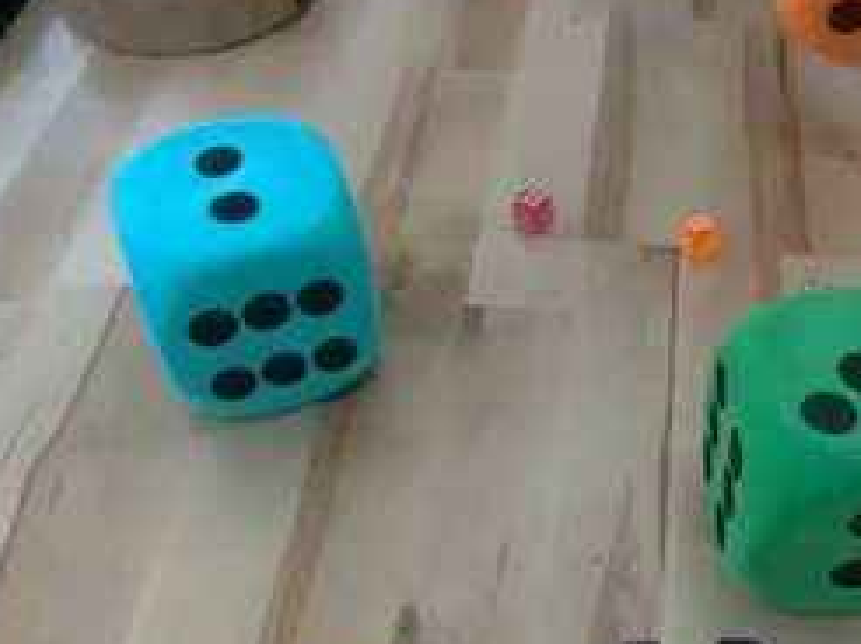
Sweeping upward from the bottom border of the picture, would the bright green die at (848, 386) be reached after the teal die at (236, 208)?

no

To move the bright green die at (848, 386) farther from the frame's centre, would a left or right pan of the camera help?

left

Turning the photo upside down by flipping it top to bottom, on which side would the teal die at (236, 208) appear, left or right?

left

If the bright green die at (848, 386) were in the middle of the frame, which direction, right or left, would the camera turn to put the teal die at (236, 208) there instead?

left

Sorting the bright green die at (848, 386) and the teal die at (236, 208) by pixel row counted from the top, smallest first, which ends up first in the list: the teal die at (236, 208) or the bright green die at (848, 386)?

the teal die

